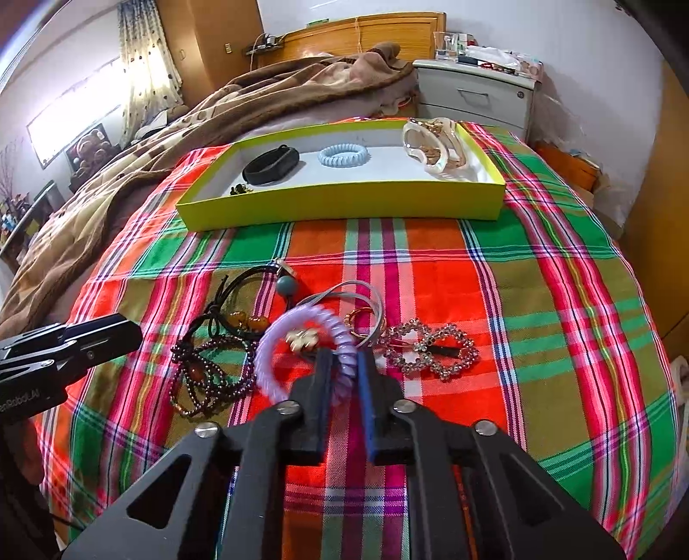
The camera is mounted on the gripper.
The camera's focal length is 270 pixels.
Which is nearer to the camera, would you say: the spot at pixel (379, 172) or the spot at pixel (153, 101)? Reply in plain English. The closer one is the spot at pixel (379, 172).
From this vantage point, how far off is the spot at pixel (485, 96)? Give it in cm. Reply in plain English. 56.3 cm from the camera.
Depth of the spot at pixel (462, 204) from the viewer? Give it in cm. Reply in plain English. Roughly 17.2 cm.
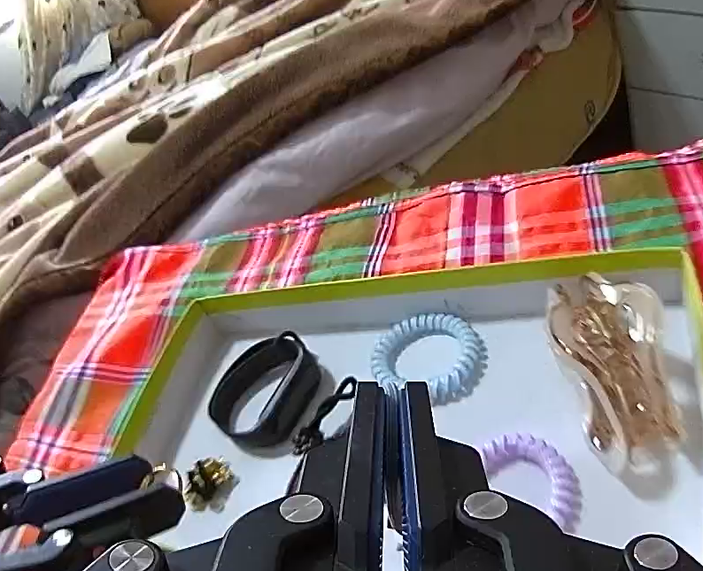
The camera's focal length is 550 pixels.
Which is nearer to the camera, would you say: the spot at pixel (508, 351) or the spot at pixel (396, 464)? Reply in plain English. The closer one is the spot at pixel (396, 464).
From this vantage point, how far off is the spot at pixel (178, 427)? Give it in cm. Reply in plain English. 30.0 cm from the camera.
Depth of the spot at pixel (308, 74) from the viewer? Give it in cm. Reply in plain English. Roughly 61.1 cm.
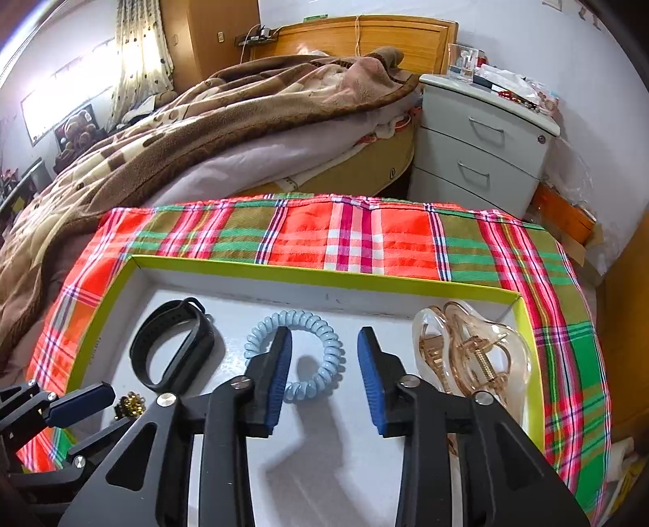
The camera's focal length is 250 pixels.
Which is nearer to the camera, would you say: the spot at pixel (281, 384) or the spot at pixel (453, 193)? Reply in plain English. The closer one is the spot at pixel (281, 384).
From this vantage point, how far off is the spot at pixel (489, 112)? Give it in cm. Reply in plain English. 42.6 cm from the camera.
Depth of the spot at pixel (467, 313) from the viewer? Give it in cm. Reply in plain English. Roughly 10.8 cm.
